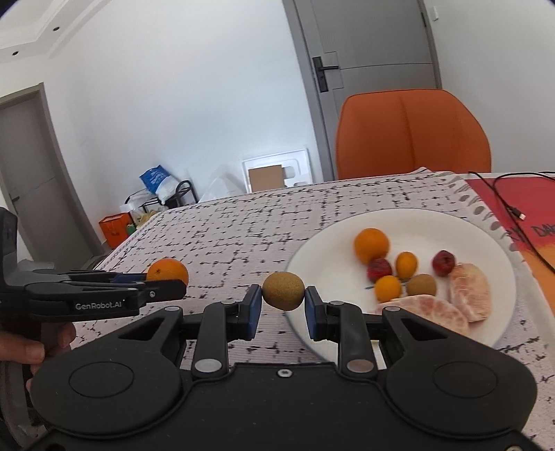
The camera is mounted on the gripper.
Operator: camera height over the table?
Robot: 7.1 in.
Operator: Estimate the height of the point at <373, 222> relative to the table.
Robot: 1.2 in.
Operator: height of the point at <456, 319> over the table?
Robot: 0.9 in.
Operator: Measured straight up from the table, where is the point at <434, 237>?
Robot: 0.8 in.
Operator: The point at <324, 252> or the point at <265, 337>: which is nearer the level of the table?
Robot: The point at <265, 337>.
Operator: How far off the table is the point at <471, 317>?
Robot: 0.8 in.
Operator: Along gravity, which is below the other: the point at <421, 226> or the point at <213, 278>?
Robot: The point at <213, 278>.
